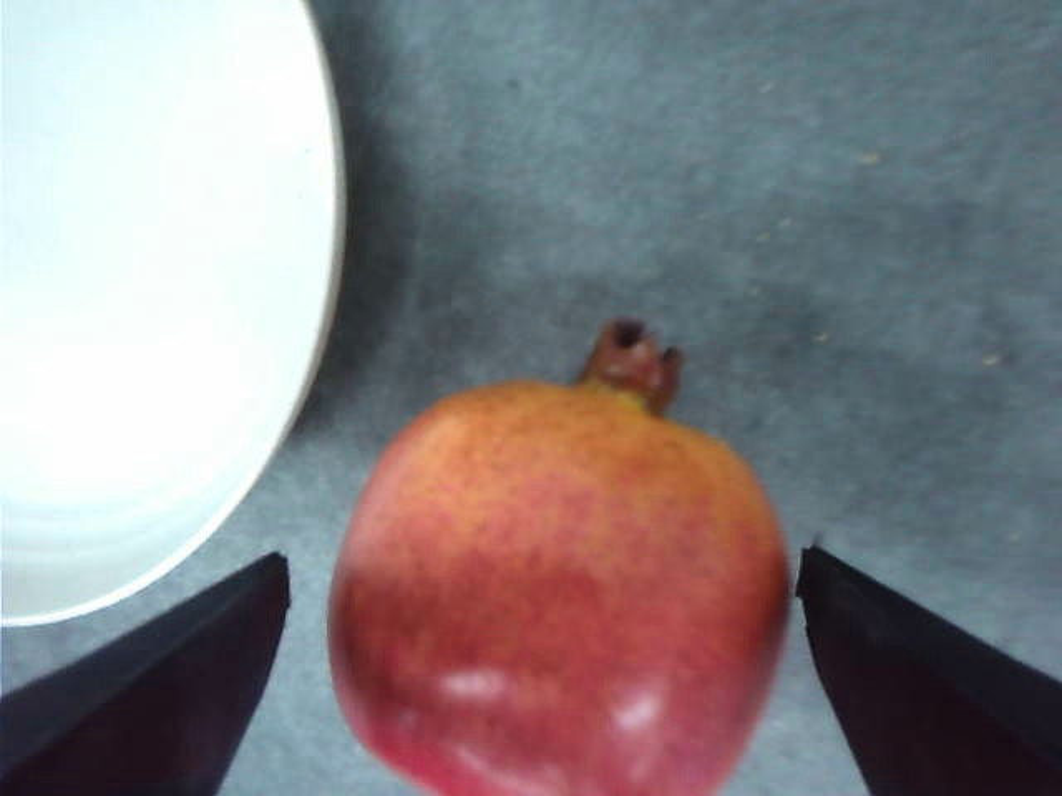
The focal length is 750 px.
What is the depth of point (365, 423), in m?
0.176
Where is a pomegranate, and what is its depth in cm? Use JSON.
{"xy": [565, 581], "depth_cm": 9.5}
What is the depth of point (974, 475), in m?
0.148
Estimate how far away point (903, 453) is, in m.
0.151
